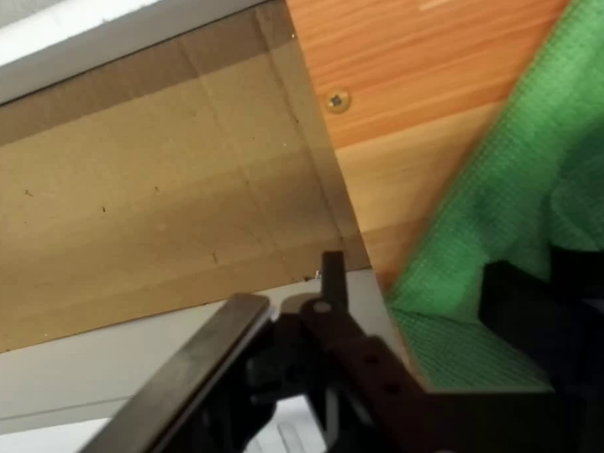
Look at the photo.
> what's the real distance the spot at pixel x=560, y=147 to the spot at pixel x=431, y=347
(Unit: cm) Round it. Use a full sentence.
Measured point to point, the spot at pixel x=560, y=147 and the spot at pixel x=431, y=347 are 7 centimeters apart.
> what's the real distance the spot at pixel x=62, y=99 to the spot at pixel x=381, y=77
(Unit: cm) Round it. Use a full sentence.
Measured point to point, the spot at pixel x=62, y=99 and the spot at pixel x=381, y=77 are 20 centimeters apart.
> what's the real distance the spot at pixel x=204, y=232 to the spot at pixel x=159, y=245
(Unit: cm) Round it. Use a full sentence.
Measured point to point, the spot at pixel x=204, y=232 and the spot at pixel x=159, y=245 are 3 centimeters apart.
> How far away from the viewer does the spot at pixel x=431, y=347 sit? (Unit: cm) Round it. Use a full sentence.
The distance between the lens and the spot at pixel x=431, y=347 is 16 centimeters.
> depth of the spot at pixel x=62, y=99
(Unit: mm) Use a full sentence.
The spot at pixel x=62, y=99 has a depth from the camera of 273 millimeters.
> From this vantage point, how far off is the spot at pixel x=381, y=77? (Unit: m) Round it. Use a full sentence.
The distance between the lens and the spot at pixel x=381, y=77 is 0.14 meters.
